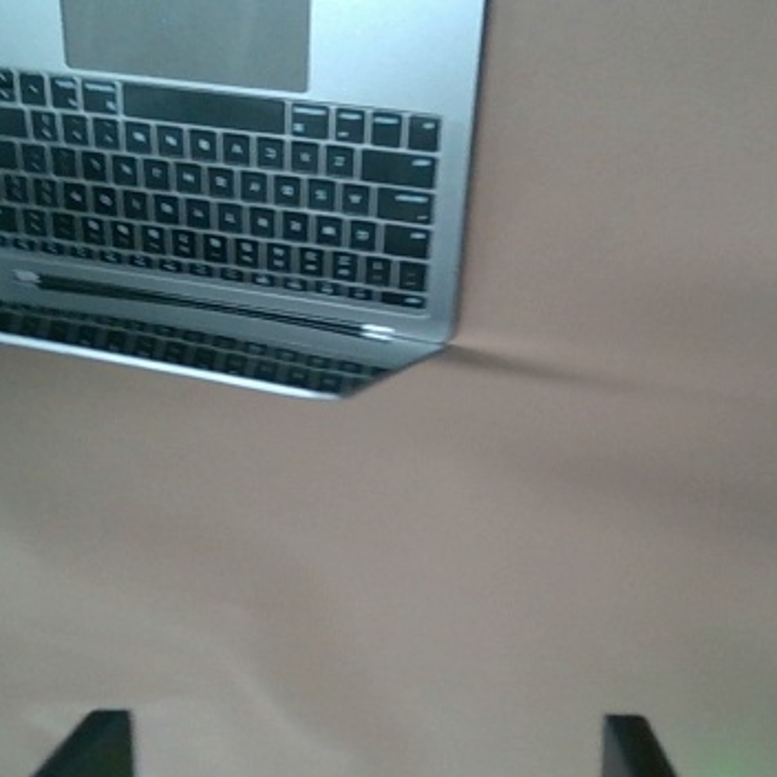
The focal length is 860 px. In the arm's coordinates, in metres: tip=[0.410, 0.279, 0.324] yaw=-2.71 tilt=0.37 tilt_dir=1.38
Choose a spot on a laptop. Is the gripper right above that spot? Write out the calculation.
Laptop: at (204, 137)
Going straight down, the gripper lands at: (540, 295)
Error right in the picture ≈ -0.180 m
Error up in the picture ≈ 0.081 m
Picture right, in the arm's axes = (cos(yaw), sin(yaw)) = (cos(-2.71), sin(-2.71)) = (-0.908, -0.418)
Picture up, in the arm's axes = (-sin(yaw), cos(yaw)) = (0.418, -0.908)
Move = error right × picture right + error up × picture up = -0.180 × (-0.908, -0.418) + 0.081 × (0.418, -0.908) = (0.197, 0.002) m
Target = tip + move = (0.410, 0.279) + (0.197, 0.002) = (0.607, 0.281) m
Length of the move = √(0.197² + 0.002²) = 0.197 m
Lined up (within 0.02 m)? 0.197 ≥ 0.02, so no
